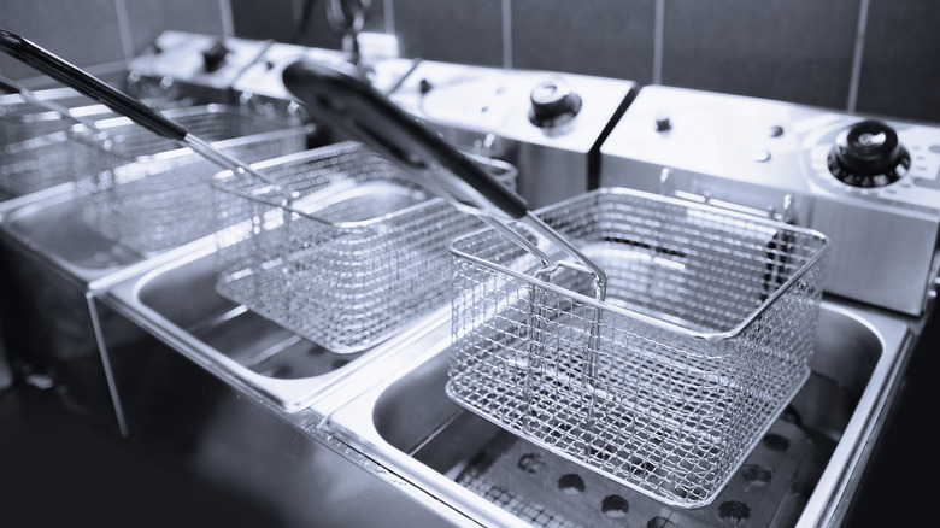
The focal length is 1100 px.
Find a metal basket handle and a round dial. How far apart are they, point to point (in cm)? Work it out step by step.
Metal basket handle: at (426, 159), depth ≈ 56.9 cm
Round dial: at (868, 156), depth ≈ 79.6 cm
Gap in the image plane ≈ 31.1 cm
Depth gap = 79.6 - 56.9 = 22.7 cm
Straight-line distance = √(gap in the image plane² + depth gap²) = √(31.1² + 22.7²) = 38.5 cm
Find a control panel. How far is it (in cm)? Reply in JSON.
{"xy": [520, 118], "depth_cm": 96.5}
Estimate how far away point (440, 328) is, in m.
0.835
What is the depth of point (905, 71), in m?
0.947
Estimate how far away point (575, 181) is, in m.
0.928
